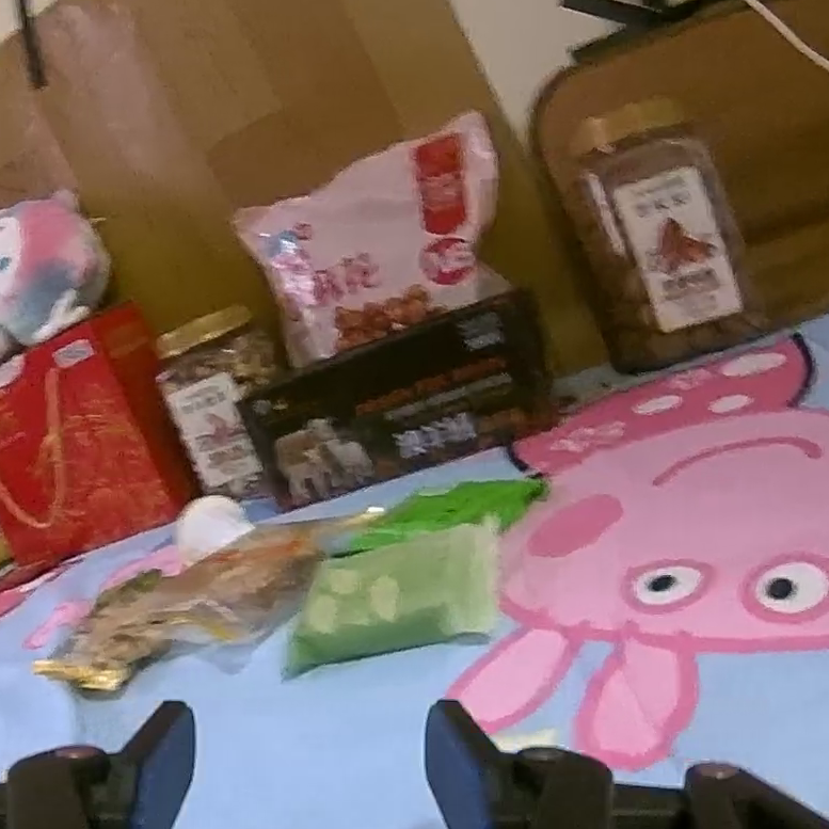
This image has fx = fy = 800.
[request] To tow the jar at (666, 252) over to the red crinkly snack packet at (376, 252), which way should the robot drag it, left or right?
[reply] left
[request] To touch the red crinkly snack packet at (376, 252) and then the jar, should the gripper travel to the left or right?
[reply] right
